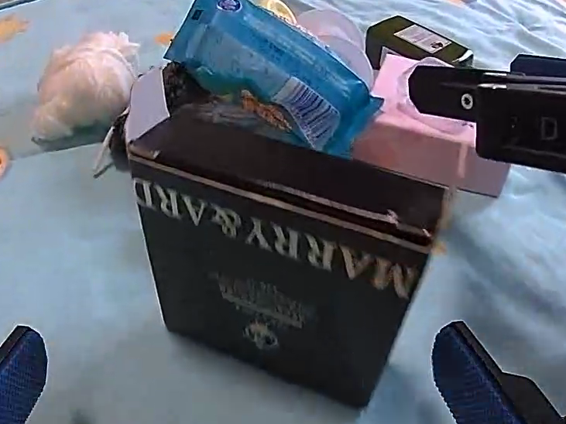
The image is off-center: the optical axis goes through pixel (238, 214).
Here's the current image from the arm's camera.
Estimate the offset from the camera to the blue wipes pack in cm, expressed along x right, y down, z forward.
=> (-0.3, -6.2, 19.4)
